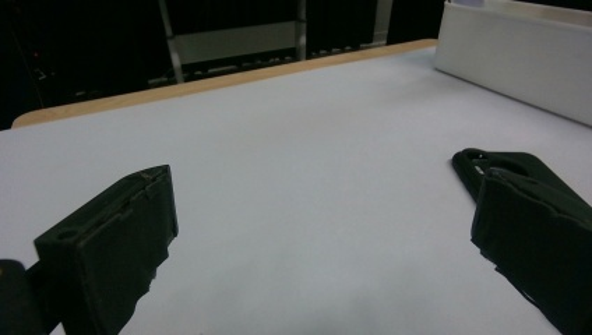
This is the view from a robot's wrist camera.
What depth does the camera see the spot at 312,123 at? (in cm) Its depth is about 34.0cm.
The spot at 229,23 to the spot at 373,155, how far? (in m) 1.661m or so.
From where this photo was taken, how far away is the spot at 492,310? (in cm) I'd say 17.0cm.
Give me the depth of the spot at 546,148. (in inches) Looks like 11.9in.
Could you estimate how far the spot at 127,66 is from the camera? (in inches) About 59.9in.
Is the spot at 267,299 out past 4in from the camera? Yep
